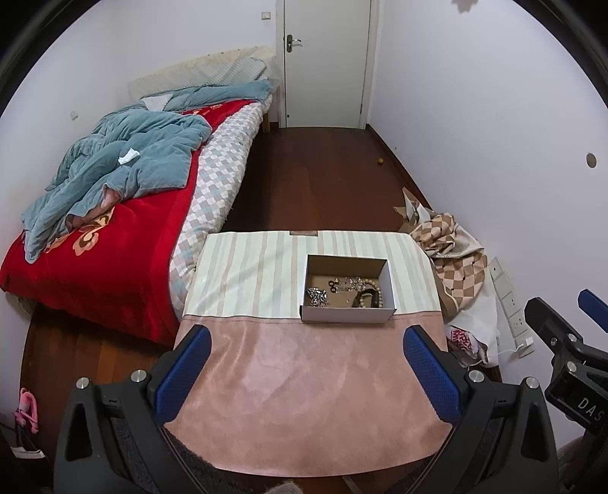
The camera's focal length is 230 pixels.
### From the camera, how far is the surface at (466, 296)?
28.9 inches

### At what distance from the camera does the surface at (364, 170) appear?
65.0 inches

### Range to the surface at (320, 372)?
15.5 inches

### Could you estimate how far the surface at (213, 365) is from the camera?
15.3 inches

### How much farther from the viewer is the surface at (494, 209) than the surface at (264, 255)?
6.9 inches

### From where this photo was taken, how far away is the surface at (319, 388)?
14.7 inches

